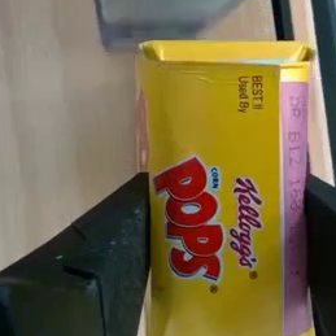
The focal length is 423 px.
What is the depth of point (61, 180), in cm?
20.3
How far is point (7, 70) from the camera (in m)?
0.198
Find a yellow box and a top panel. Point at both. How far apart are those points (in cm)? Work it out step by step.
Yellow box: pixel (222, 218), depth: about 8.5 cm
Top panel: pixel (222, 52), depth: about 8.6 cm
Offset across the image: about 3.4 cm
Depth offset = 8.6 - 8.5 = 0.1 cm
Total distance = sqrt(offset across the image^2 + depth offset^2) = sqrt(3.4^2 + 0.1^2) = 3.4 cm
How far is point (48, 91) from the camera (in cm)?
20.2
